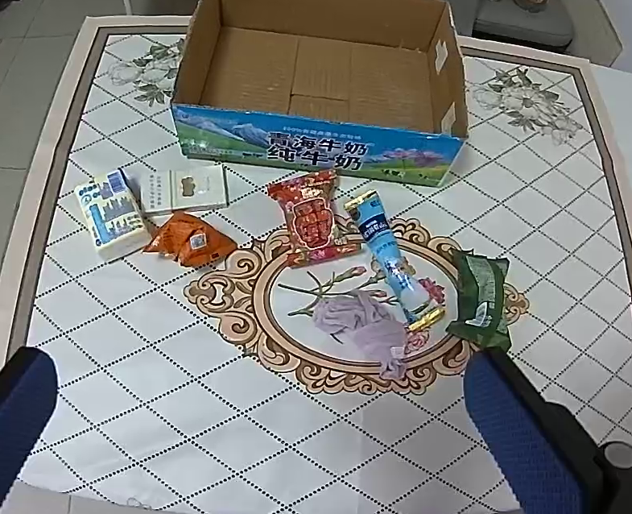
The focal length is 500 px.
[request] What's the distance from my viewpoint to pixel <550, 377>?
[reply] 21.8 inches
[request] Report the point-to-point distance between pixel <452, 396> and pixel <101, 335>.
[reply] 15.9 inches
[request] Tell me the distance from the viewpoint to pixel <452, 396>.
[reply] 21.2 inches
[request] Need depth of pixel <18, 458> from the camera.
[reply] 3.6 inches
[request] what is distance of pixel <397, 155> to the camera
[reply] 22.1 inches
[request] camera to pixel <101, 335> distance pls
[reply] 20.4 inches
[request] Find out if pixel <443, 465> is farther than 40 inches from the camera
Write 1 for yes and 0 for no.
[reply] 0
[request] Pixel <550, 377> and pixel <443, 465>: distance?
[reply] 6.8 inches
